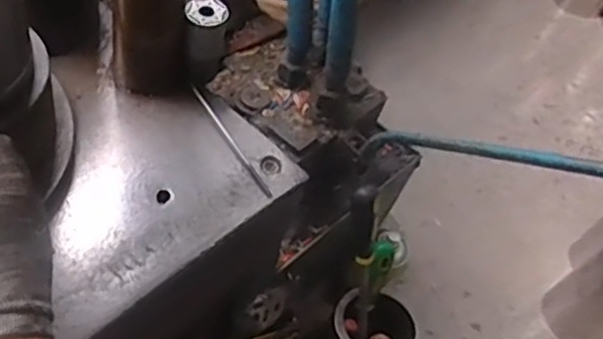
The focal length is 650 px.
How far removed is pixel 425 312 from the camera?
104.6 centimetres

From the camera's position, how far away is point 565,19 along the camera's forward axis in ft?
5.312

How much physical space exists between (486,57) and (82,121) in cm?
109.4

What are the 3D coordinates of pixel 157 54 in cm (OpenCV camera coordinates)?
(-13.4, -10.4, 58.9)

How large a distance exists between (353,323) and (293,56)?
0.343 m

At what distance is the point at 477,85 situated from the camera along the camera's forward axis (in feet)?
4.686

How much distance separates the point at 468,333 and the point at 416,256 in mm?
139

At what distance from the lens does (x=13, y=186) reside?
38.5cm

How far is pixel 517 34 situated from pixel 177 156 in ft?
3.804

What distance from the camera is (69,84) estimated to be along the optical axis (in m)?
0.592

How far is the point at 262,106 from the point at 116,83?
19.3 centimetres

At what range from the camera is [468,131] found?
1.350m

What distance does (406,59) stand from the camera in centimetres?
141.7

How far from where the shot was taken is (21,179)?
0.393 meters

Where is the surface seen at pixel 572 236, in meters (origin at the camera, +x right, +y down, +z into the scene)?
(0.417, 0.116, 1.183)

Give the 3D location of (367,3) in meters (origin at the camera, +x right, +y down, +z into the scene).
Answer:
(0.118, -0.341, 1.480)

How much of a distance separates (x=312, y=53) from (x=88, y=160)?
330 millimetres

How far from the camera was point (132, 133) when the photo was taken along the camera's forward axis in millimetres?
580
